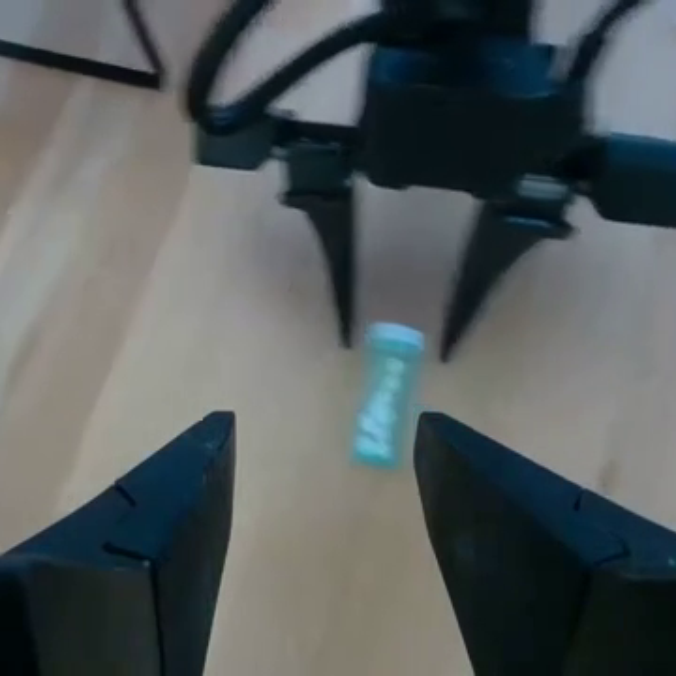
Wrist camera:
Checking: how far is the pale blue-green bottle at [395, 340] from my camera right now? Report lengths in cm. Approx. 28.5 centimeters
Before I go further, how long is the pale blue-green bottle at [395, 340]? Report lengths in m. Approx. 0.066 meters
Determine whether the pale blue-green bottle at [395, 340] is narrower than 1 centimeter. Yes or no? No
